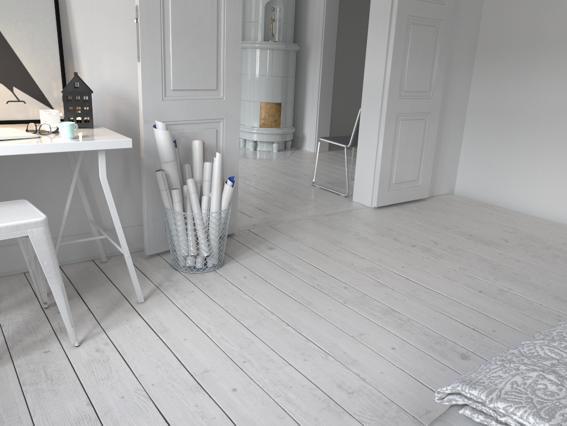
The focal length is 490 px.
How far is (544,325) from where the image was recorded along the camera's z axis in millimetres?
2282

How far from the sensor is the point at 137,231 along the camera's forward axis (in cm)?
289

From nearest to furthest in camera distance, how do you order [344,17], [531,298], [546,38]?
1. [531,298]
2. [546,38]
3. [344,17]

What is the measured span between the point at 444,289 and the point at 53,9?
2.38m

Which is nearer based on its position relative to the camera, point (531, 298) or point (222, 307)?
point (222, 307)

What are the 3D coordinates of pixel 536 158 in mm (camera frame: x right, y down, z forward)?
(2077, -434, 4035)

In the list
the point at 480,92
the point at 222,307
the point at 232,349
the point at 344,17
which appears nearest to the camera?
the point at 232,349

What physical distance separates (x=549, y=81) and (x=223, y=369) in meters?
3.48

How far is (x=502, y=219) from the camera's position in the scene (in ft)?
12.8

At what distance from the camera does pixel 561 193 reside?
12.8 feet

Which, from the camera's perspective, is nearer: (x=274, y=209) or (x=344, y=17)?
(x=274, y=209)

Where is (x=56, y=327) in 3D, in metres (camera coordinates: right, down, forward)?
(-0.96, 0.49, 2.07)

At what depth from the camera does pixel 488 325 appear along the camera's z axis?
226 cm

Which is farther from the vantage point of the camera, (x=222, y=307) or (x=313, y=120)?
(x=313, y=120)

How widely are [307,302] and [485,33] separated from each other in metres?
3.16

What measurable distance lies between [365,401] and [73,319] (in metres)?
1.29

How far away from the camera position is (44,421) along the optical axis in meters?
1.54

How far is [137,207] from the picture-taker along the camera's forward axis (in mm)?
2853

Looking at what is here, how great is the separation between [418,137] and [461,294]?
1846mm

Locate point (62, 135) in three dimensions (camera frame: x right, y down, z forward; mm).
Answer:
(-877, -299, 1947)

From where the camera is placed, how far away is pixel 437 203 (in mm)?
4297

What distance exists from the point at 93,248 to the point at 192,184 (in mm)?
679

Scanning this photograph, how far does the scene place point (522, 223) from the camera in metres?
3.84
